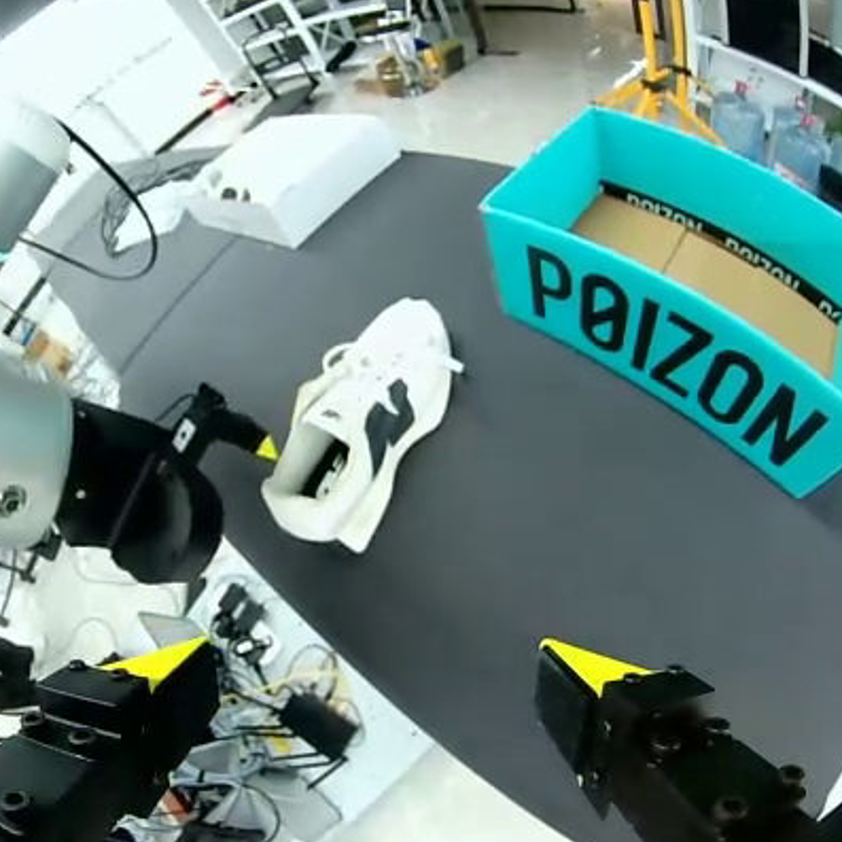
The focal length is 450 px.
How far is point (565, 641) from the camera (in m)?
0.360
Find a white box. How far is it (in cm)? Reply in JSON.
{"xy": [289, 170], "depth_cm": 69.3}
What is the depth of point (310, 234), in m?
0.663
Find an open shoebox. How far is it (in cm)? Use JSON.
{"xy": [694, 308], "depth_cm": 26.1}
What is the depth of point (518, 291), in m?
0.425
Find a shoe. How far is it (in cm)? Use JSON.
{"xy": [363, 412], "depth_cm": 39.6}
